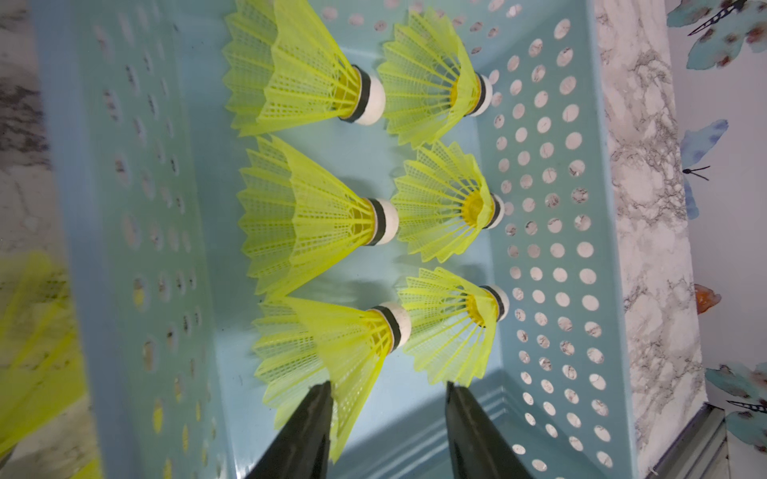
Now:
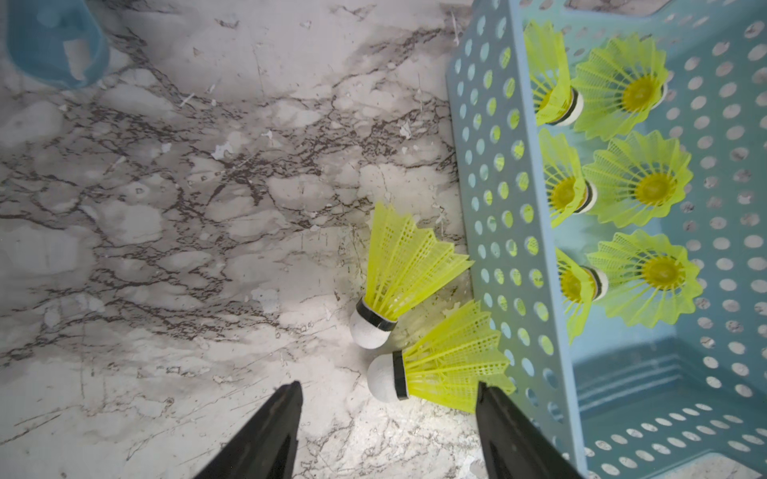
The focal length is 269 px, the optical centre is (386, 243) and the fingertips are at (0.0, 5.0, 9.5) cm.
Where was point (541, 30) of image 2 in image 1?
out of view
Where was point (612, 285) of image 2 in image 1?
[426, 326]
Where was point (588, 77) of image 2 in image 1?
[403, 63]
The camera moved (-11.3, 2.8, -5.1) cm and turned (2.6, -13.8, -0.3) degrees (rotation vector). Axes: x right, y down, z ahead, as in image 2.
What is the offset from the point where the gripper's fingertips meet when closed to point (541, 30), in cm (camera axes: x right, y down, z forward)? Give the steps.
In image 1: out of view, so can't triangulate
Depth ~ 16.5 cm
Right of the camera ~ 9.5 cm
Down from the camera ~ -12.3 cm
Offset = (right, down, depth) - fingertips = (9.5, -12.3, 16.5) - (0.0, 5.0, 9.5) = (9.5, -17.3, 7.0) cm
Between the fingers? no
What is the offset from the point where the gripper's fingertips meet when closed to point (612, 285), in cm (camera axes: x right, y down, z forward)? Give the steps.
In image 1: (426, 326)
Lens distortion: small
Without the rotation = (426, 326) rotated by (-2.6, 13.8, 0.3) degrees = (497, 346)
Shift in x = 497 - 612 = -115 px
Pixels from centre = 497 - 386 = 111 px
Depth = (focal length * move right - pixels from centre * move ahead) / shift = (269 * (-11.3) - 111 * (-5.1)) / (-115) = (-3039.7 - (-566.1)) / (-115) = -2473.6 / (-115) = 21.5 cm
Right of the camera ~ 18.0 cm
Down from the camera ~ 3.1 cm
Offset = (right, down, depth) - fingertips = (18.0, 3.1, 21.5) - (0.0, 5.0, 9.5) = (18.0, -1.9, 12.0) cm
Between the fingers? no
